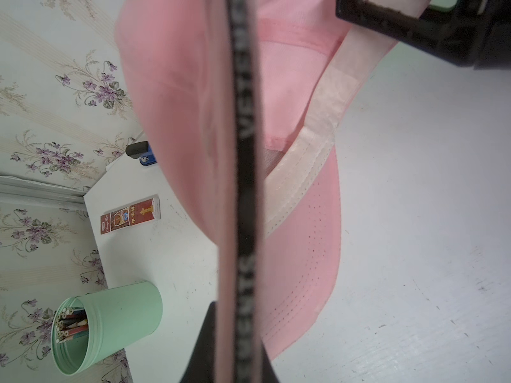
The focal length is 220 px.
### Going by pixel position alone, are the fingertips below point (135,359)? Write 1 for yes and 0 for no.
0

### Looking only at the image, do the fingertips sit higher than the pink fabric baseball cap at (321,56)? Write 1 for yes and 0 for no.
0

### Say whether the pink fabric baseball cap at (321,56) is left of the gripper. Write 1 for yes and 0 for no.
0

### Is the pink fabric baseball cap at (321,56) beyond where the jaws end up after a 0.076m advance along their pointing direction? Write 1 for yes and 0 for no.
1

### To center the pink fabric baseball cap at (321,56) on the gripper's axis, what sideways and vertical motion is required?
0.069m to the right, then 0.098m up

